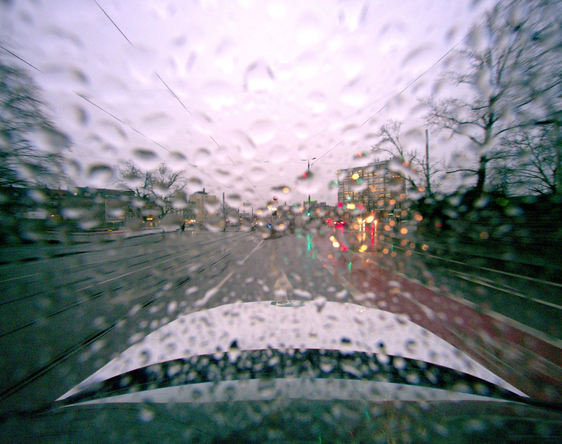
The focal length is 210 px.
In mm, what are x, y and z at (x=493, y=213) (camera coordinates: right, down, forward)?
(11328, -403, 11430)

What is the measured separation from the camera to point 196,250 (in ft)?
41.2

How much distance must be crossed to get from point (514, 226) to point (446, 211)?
4.68 meters

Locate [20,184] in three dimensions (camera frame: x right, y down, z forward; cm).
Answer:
(-2839, -380, 2255)

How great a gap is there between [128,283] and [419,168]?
3528 centimetres

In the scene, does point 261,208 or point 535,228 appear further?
point 261,208

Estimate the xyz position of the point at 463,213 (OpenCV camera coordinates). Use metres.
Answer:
(11.51, -0.45, 13.55)

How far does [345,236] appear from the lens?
146 ft

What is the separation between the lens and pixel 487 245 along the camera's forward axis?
37.2 feet

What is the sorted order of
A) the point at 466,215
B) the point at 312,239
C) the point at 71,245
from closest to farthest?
the point at 466,215 < the point at 312,239 < the point at 71,245

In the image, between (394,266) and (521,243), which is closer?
(394,266)

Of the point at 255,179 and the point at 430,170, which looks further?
the point at 430,170

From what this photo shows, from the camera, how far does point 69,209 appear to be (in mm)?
22166

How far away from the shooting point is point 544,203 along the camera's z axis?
29.8ft

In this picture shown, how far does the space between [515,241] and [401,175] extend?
19489mm

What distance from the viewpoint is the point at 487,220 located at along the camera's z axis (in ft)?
38.7

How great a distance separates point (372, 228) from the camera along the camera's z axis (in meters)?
79.7

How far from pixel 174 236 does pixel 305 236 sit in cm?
3540

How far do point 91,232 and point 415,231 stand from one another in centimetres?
3600

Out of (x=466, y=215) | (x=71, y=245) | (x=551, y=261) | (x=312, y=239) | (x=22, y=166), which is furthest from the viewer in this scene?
(x=22, y=166)

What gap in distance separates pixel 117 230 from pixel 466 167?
133 feet

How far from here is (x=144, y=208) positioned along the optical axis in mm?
57035

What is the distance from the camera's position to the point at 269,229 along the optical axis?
19005mm
